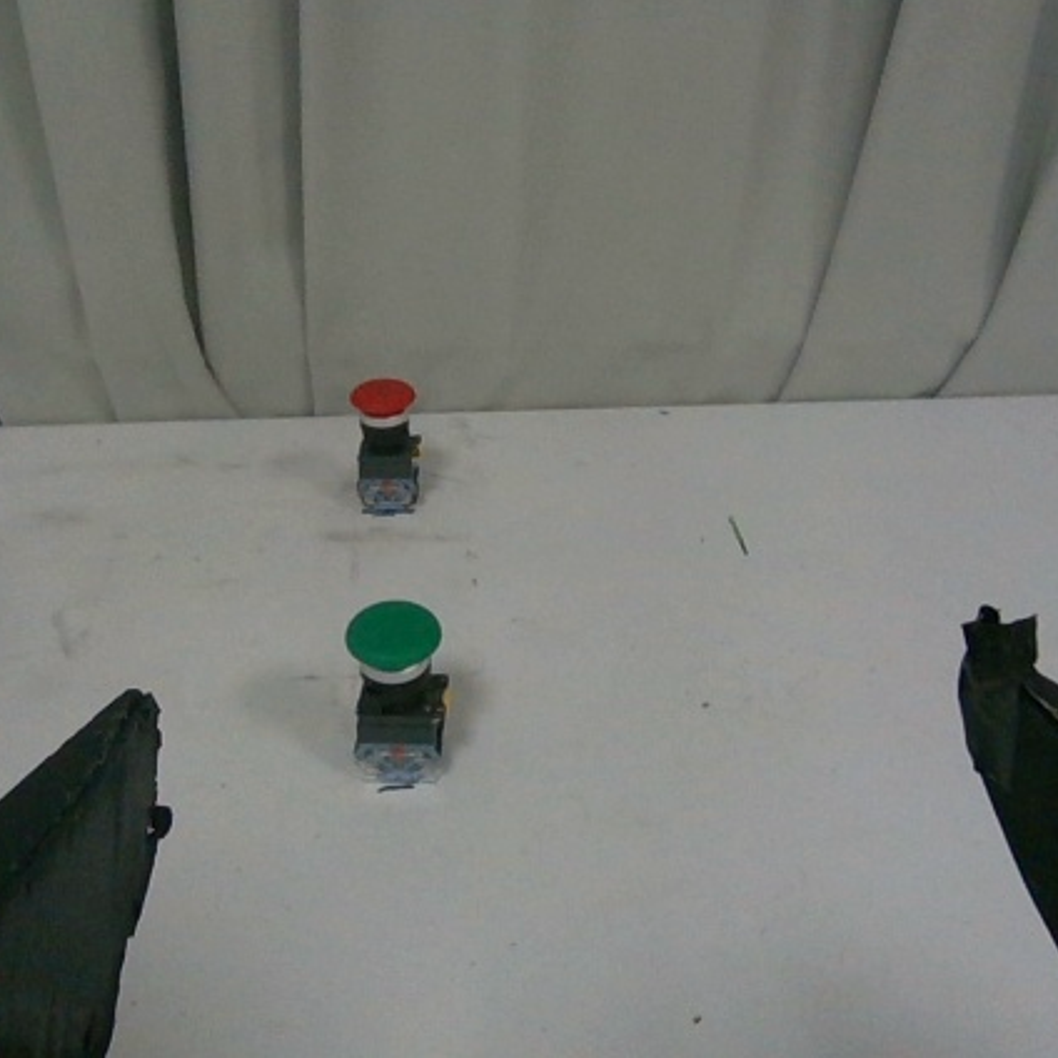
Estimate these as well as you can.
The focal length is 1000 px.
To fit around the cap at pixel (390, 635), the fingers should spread 4 centimetres.
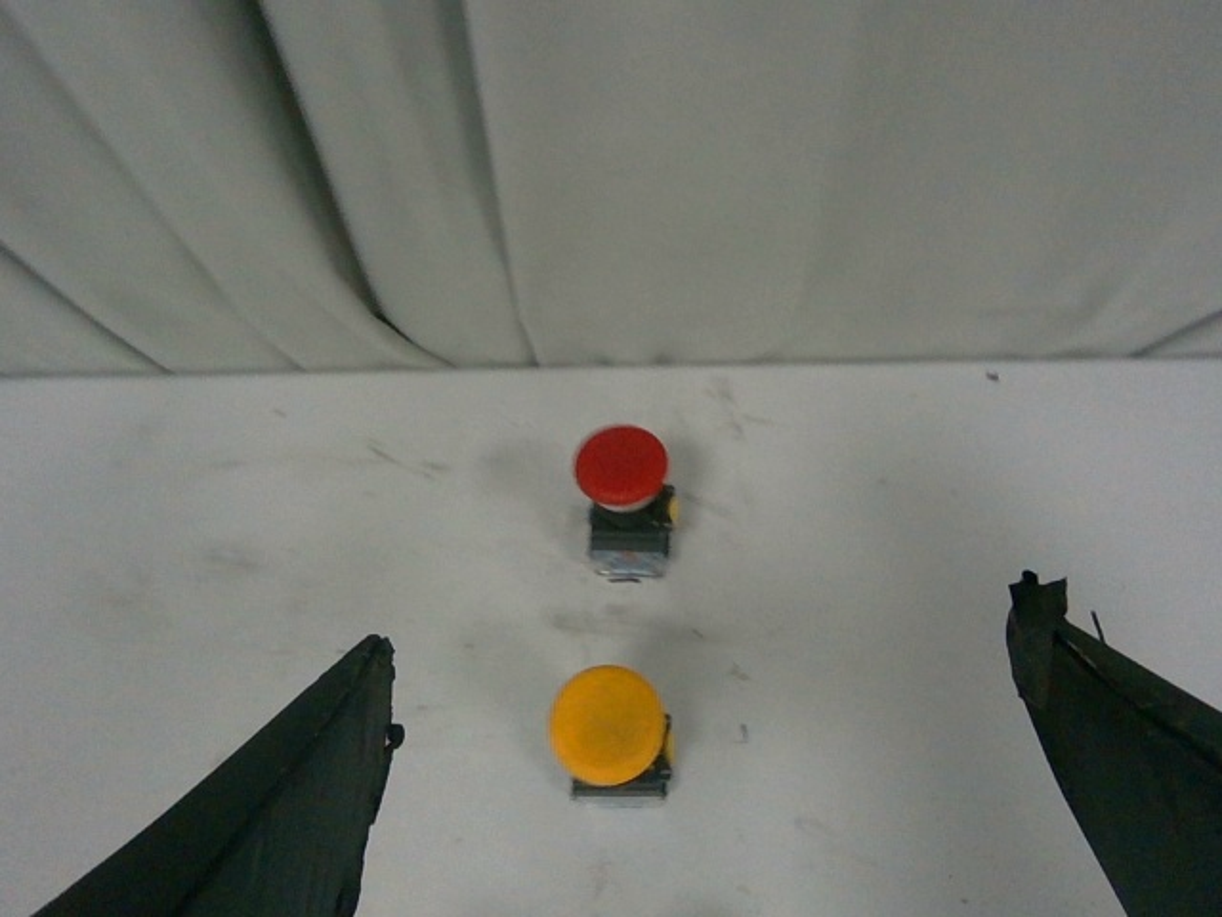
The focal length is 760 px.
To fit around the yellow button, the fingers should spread 4 centimetres.
